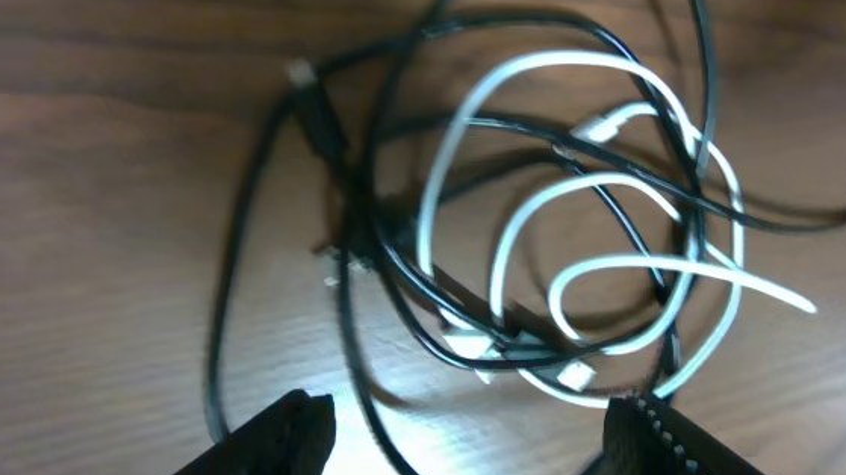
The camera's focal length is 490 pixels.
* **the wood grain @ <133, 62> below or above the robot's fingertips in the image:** above
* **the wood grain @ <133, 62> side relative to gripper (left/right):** left
